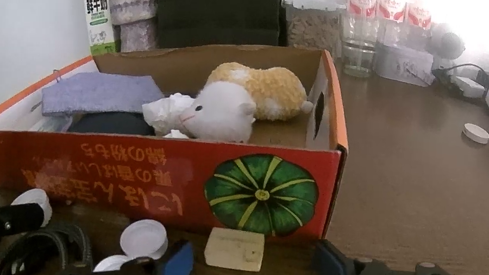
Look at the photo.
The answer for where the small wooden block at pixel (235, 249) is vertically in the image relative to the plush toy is down.
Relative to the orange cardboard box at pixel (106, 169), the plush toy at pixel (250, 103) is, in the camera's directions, 3.4 inches right, 2.2 inches up and 2.9 inches forward.
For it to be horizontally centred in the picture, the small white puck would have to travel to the left.
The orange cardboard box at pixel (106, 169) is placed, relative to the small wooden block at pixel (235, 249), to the left in this shot.
